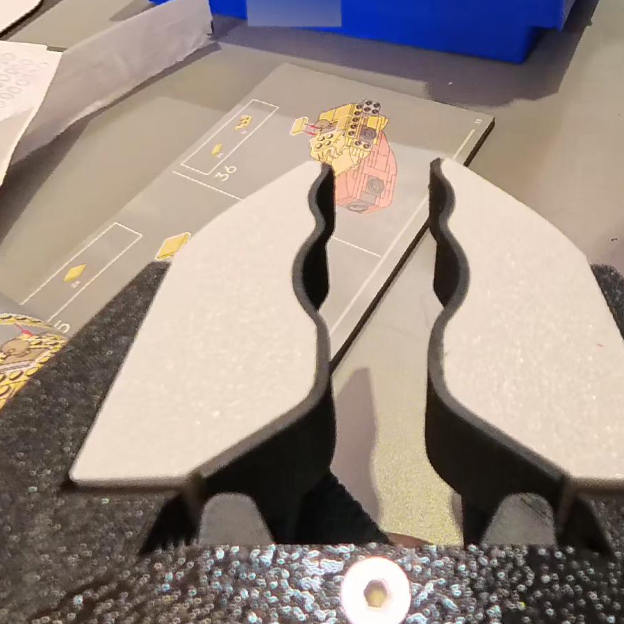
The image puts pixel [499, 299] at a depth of 8 centimetres.
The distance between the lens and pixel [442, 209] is 11 centimetres.
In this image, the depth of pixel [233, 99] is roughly 29 centimetres.
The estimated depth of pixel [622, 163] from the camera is 22 centimetres.
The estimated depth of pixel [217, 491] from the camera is 7 centimetres.
